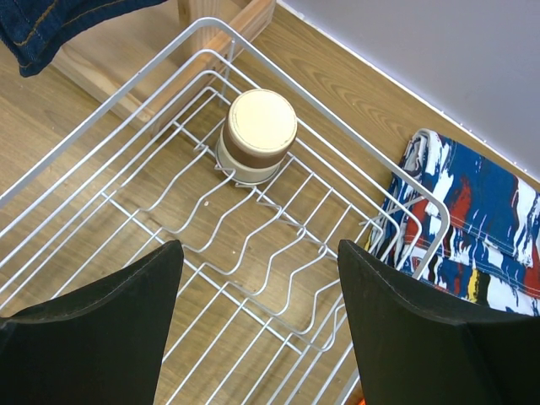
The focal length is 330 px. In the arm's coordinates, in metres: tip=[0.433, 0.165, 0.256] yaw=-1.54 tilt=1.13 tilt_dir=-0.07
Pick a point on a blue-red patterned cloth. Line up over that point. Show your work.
Blue-red patterned cloth: pixel (486, 263)
Where the gripper would land: (226, 273)
Error right in the image ≈ 0.309 m
Error up in the image ≈ 0.007 m
Image right, in the arm's axes = (cos(yaw), sin(yaw)) = (cos(-1.54), sin(-1.54)) = (0.031, -1.000)
Image up, in the arm's axes = (-sin(yaw), cos(yaw)) = (1.000, 0.031)
Move = error right × image right + error up × image up = 0.309 × (0.031, -1.000) + 0.007 × (1.000, 0.031) = (0.017, -0.309) m
Target = tip + move = (0.433, 0.165) + (0.017, -0.309) = (0.450, -0.144) m
Distance to move = √(0.017² + (-0.309)²) = 0.309 m
Lined up before moving (within 0.02 m)? 0.309 ≥ 0.02, so no
